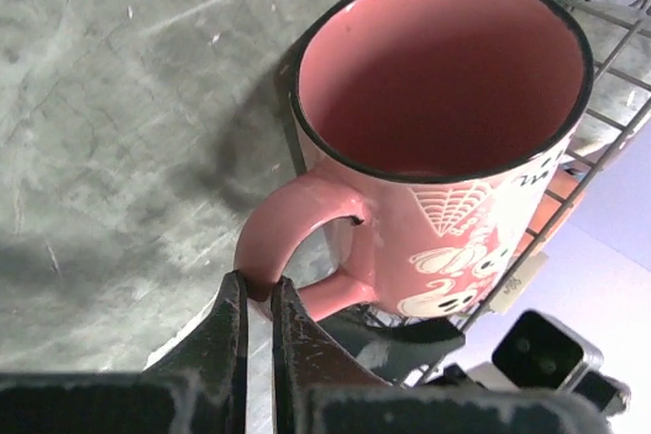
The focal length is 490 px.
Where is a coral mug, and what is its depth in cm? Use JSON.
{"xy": [439, 98], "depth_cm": 18.3}
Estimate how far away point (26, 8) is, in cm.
9.4
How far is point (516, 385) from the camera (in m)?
0.27
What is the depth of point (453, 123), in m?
0.18
